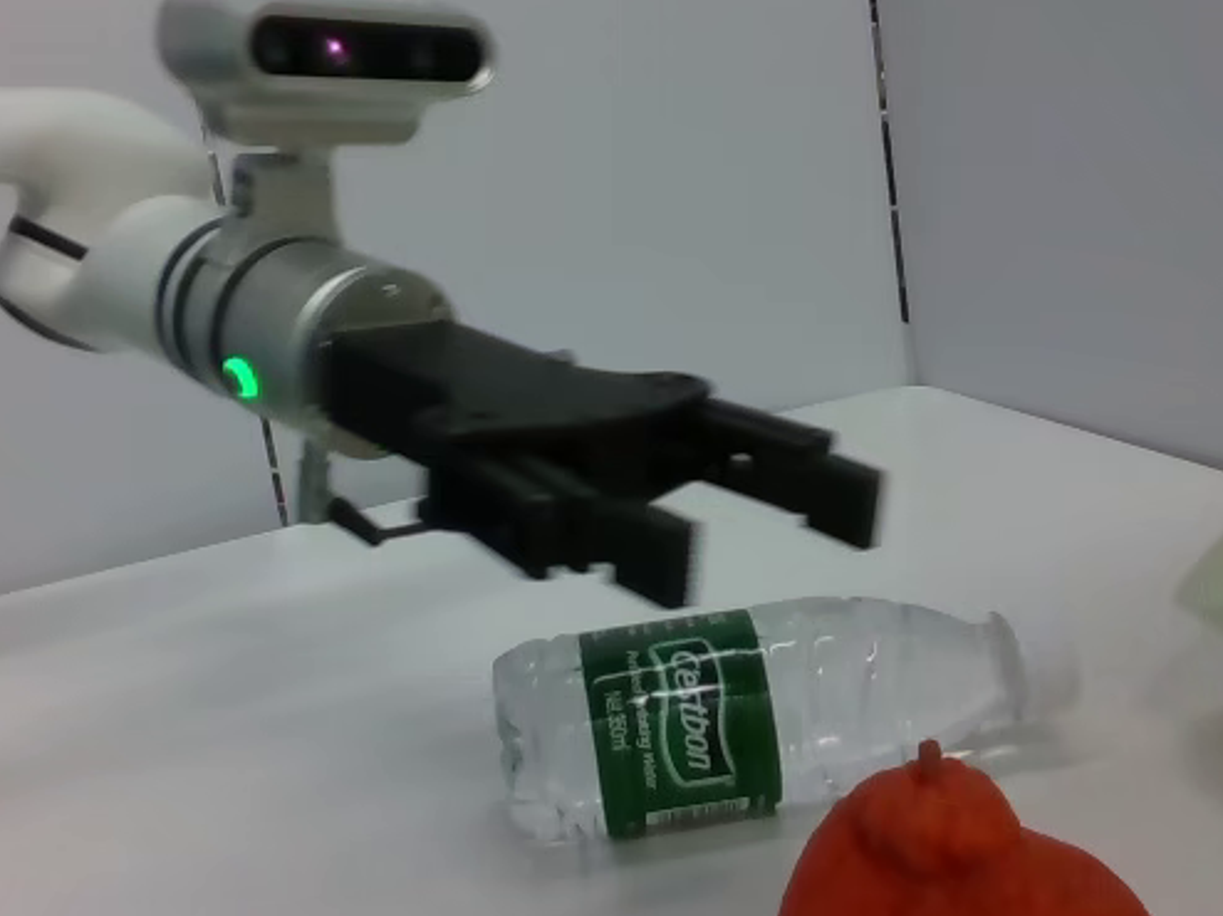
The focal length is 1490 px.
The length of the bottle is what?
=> 17.5cm
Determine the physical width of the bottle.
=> 5.9cm
